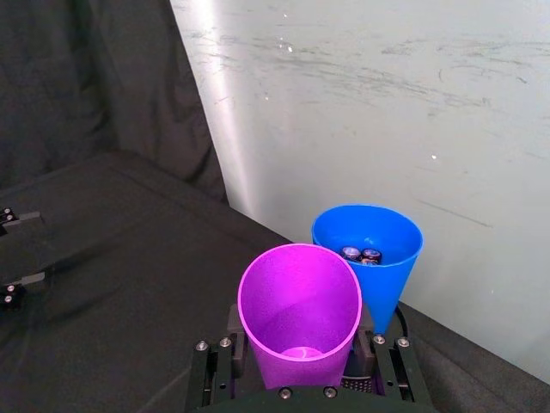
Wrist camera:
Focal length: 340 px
Prompt: Camera distance of the spot at (167, 128)? Use a full sentence.
Response: Along the camera's viewing axis, the spot at (167, 128) is 32.6 in out.

Prompt: depth from camera for the spot at (105, 191)
Use a full sentence.
Response: From the viewpoint of this photo, the spot at (105, 191) is 24.7 in away.

Prompt: From the camera, how far is the spot at (148, 78)? Use a full sentence.
Response: The camera depth at the spot at (148, 78) is 30.1 in.

